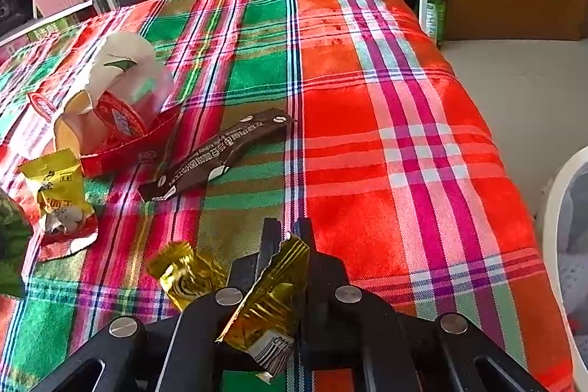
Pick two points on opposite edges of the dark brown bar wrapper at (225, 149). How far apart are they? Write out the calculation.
True size ~ 9.2 cm
Edges: (142, 198), (287, 115)
Size in pixels = sqrt((287 - 142)**2 + (198 - 115)**2) = 167 px
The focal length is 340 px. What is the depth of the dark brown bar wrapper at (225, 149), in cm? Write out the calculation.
Distance = focal length * true size / size in pixels = 340 * 9.2 / 167 = 18.7 cm
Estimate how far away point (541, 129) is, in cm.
79.0
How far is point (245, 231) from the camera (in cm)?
15.2
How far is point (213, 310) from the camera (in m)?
0.075
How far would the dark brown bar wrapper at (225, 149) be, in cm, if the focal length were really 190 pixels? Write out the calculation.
Distance = focal length * true size / size in pixels = 190 * 9.2 / 167 = 10.5 cm
